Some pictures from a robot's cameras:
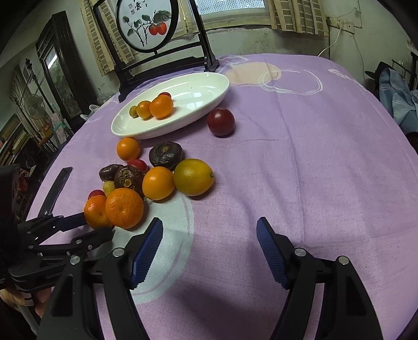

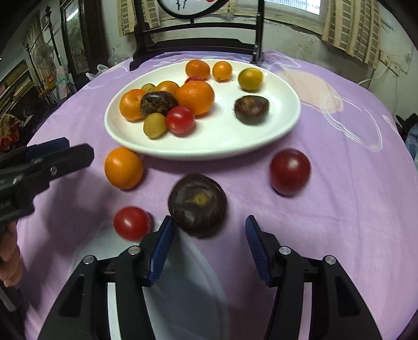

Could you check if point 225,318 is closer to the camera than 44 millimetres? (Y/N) N
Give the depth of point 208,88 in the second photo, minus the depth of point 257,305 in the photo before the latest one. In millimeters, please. 80 millimetres
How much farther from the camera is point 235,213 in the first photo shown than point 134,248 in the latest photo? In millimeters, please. 74 millimetres
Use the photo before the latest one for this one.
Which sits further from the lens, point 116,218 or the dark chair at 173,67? The dark chair at 173,67
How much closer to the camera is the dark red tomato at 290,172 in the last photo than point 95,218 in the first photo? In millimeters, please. 35 millimetres
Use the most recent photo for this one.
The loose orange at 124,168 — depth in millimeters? 122 millimetres
